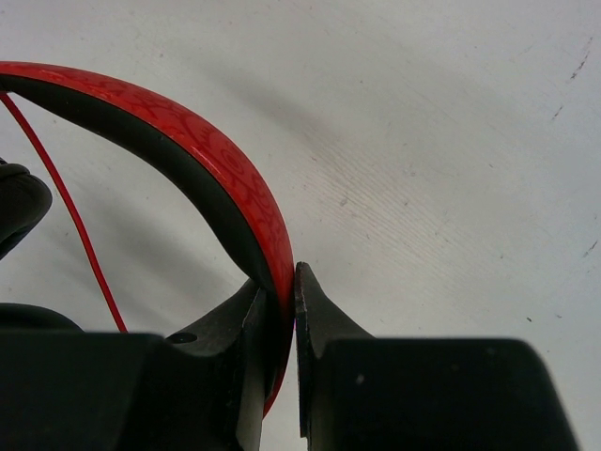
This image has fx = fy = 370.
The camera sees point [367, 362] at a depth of 1.3 inches.
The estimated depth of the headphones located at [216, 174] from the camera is 4.0 inches.
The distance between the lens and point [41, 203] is 5.7 inches.
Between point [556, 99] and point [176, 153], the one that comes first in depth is point [176, 153].
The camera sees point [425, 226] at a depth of 10.9 inches.
